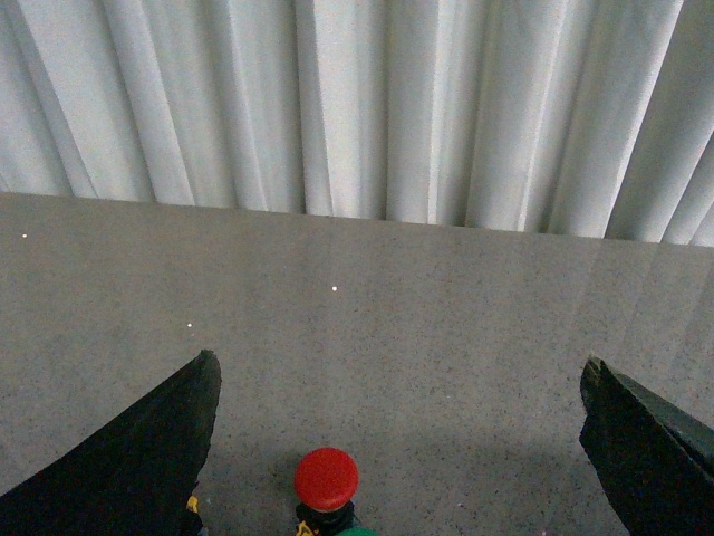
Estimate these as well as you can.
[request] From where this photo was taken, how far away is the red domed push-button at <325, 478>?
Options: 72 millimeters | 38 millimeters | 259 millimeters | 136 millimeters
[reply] 259 millimeters
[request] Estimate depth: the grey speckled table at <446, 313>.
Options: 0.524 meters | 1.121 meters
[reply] 0.524 meters
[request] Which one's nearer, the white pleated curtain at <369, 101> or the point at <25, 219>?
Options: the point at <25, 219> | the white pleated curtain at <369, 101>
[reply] the white pleated curtain at <369, 101>
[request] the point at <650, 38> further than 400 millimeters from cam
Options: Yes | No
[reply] Yes
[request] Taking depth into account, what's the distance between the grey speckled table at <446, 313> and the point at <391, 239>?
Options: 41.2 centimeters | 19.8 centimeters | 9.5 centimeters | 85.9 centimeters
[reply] 19.8 centimeters
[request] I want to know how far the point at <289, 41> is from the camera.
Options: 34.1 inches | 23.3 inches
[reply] 23.3 inches
